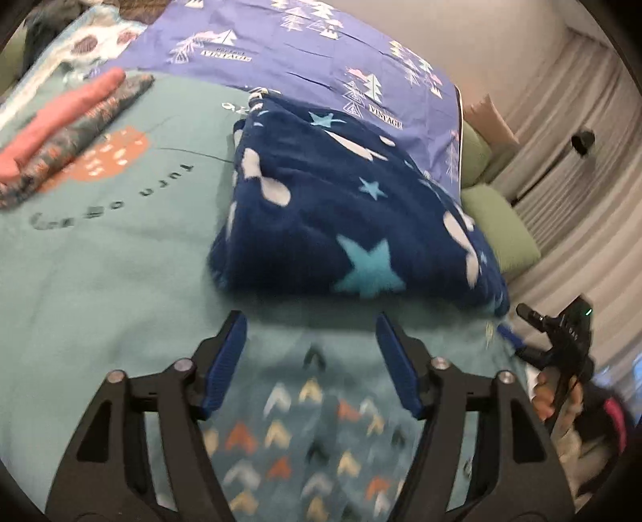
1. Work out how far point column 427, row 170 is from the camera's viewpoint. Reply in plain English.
84.2 centimeters, roughly.
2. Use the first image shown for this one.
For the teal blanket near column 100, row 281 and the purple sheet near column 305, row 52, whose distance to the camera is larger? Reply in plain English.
The purple sheet.
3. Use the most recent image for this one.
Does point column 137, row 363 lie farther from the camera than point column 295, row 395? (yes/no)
No
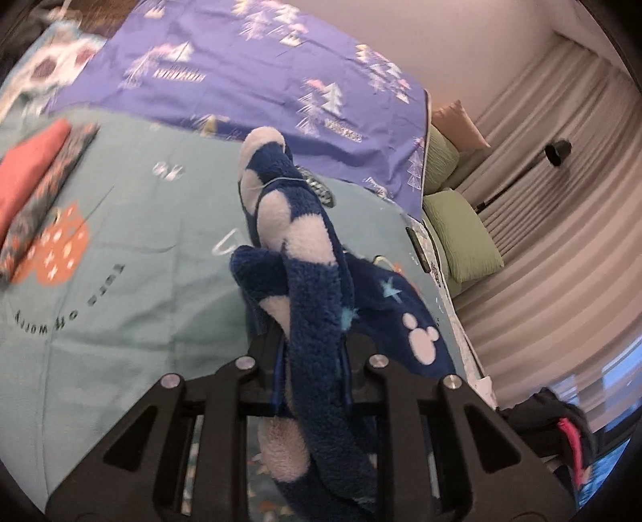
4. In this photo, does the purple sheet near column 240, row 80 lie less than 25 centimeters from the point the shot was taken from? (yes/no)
No
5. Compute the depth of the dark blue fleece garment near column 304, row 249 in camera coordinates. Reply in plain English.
10.1 centimeters from the camera.
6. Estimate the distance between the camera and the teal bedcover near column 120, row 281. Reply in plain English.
Roughly 19.3 centimeters from the viewpoint.
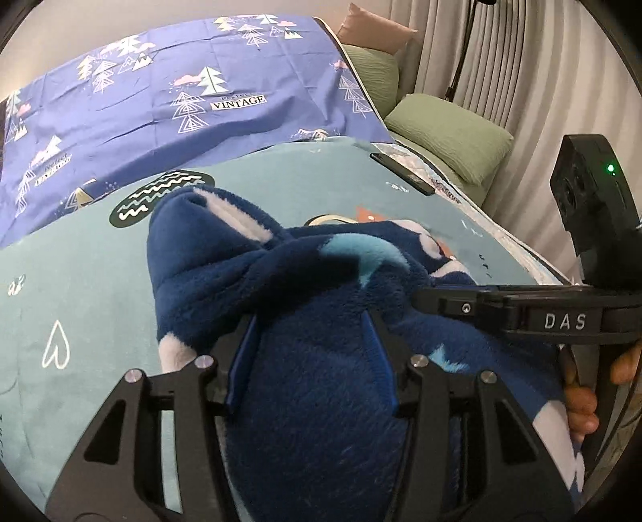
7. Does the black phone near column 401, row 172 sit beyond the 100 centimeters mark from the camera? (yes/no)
No
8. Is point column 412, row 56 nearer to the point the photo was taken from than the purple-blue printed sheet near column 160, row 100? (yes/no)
No
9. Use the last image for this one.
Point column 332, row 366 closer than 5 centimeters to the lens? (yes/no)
No
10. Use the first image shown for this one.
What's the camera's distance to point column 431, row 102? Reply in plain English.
It's about 90.1 centimeters away.
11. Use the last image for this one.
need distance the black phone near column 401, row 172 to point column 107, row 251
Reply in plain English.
About 50.2 centimeters, straight-line.
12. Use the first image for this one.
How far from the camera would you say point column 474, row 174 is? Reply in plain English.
Estimated at 115.5 centimeters.
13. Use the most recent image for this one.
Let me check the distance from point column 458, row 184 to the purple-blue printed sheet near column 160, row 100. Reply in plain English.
Looks like 98.5 centimeters.
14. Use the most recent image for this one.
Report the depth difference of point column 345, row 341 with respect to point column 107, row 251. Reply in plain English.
Depth difference is -7.4 centimeters.
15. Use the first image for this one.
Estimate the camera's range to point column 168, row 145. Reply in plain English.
Depth: 19.6 centimeters.
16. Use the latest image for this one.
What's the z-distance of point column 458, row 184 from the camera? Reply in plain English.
Maybe 73.1 centimeters.
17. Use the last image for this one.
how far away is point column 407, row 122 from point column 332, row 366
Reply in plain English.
The distance is about 107.7 centimeters.
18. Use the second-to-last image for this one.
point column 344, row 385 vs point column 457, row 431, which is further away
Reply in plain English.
Point column 344, row 385.
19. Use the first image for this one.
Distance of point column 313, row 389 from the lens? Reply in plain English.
Somewhere near 12.2 centimeters.
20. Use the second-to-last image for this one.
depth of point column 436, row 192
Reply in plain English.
It's roughly 132.2 centimeters from the lens.
